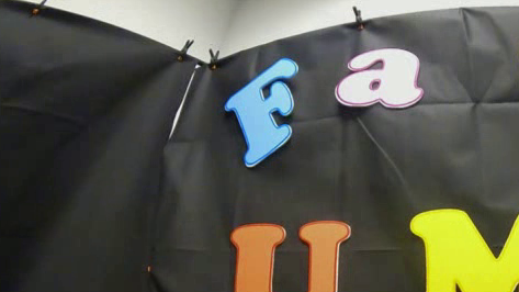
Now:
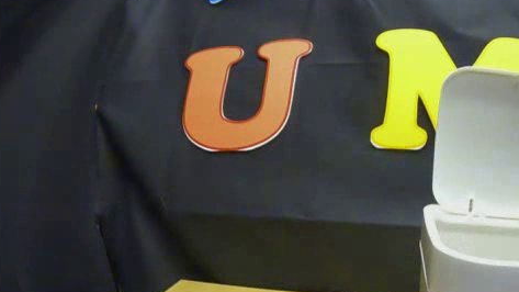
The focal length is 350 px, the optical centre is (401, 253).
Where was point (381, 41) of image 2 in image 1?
[415, 225]
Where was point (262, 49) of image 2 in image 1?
[303, 231]
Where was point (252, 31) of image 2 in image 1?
[291, 207]
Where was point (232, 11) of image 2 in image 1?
[268, 179]
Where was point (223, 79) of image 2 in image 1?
[269, 261]
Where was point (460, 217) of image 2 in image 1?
out of view
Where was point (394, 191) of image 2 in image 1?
out of view
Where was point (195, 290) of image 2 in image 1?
out of view
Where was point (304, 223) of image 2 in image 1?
out of view
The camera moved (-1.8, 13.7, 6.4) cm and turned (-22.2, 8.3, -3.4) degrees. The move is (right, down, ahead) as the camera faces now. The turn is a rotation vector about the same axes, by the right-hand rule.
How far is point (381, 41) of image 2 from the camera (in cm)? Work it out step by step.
In image 1: (415, 225)
Lens distortion: too large to triangulate
Estimated depth ≈ 56.7 cm
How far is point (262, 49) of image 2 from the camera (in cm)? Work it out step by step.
In image 1: (303, 231)
Lens distortion: too large to triangulate
Estimated depth ≈ 56.8 cm
